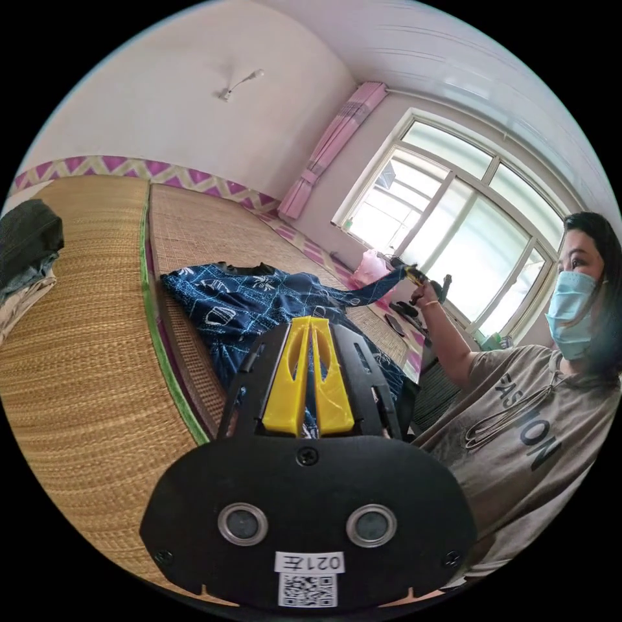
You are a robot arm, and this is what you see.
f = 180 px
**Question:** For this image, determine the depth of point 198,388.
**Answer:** 0.9 ft

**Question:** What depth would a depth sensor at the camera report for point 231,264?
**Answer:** 2.2 ft

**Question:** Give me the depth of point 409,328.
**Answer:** 4.7 ft

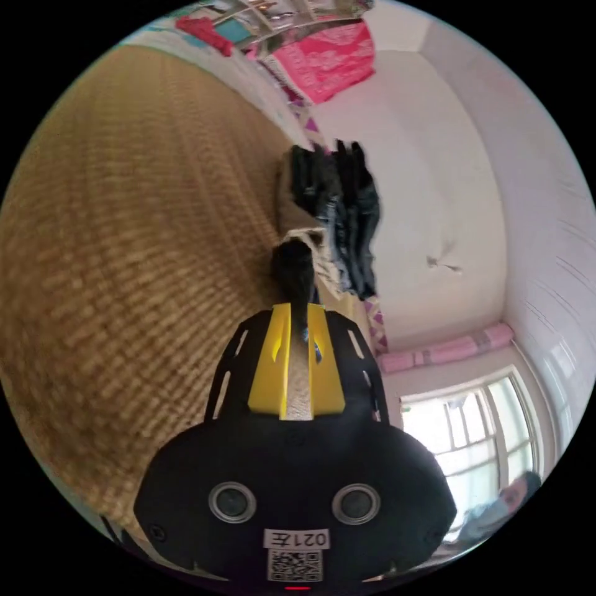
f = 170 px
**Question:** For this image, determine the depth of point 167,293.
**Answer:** 0.4 ft

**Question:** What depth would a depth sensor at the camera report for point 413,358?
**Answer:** 8.4 ft

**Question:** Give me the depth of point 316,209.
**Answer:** 0.9 ft

